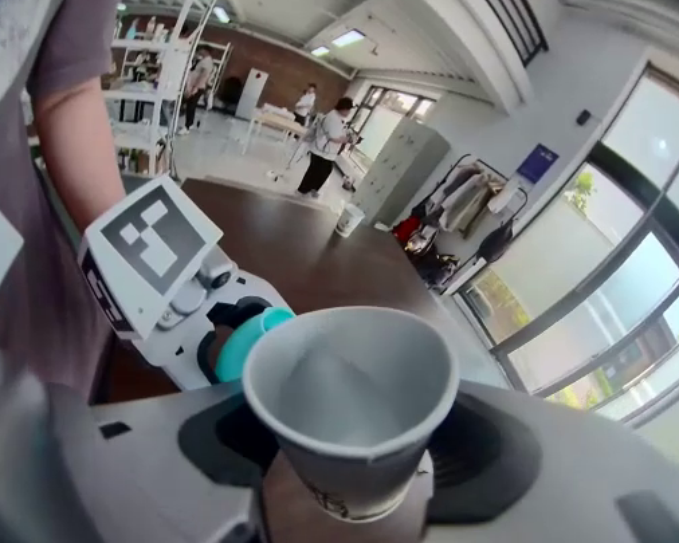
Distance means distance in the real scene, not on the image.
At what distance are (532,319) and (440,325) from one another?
2103 millimetres

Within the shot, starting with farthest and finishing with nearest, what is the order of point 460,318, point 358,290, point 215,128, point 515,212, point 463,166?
point 215,128, point 460,318, point 463,166, point 515,212, point 358,290

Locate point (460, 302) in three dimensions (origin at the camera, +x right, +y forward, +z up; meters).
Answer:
(1.633, 2.429, -0.412)

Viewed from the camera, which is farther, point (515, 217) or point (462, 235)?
point (462, 235)

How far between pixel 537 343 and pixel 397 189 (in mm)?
2690

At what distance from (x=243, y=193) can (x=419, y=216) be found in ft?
7.73

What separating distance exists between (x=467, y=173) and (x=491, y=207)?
454 mm

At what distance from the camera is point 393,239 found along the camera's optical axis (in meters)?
0.84

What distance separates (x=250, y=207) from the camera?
21.25 inches

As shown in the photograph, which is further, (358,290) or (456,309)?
(456,309)

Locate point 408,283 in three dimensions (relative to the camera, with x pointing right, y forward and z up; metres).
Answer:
(0.227, 0.639, -0.039)

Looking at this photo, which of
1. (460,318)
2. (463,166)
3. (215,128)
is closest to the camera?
(463,166)

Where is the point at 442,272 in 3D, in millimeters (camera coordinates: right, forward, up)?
(1149, 2098, -10)

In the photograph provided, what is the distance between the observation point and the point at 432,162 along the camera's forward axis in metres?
2.54

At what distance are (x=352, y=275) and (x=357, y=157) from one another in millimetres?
5256

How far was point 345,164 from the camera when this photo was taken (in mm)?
4541

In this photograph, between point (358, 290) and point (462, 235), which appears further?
point (462, 235)

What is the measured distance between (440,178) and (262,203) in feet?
9.08

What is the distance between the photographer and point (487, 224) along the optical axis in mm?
1899

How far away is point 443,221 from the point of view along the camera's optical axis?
2.03 metres

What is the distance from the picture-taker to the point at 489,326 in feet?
6.78

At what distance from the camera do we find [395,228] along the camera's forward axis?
9.135 feet

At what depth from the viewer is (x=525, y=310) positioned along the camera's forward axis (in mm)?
1710
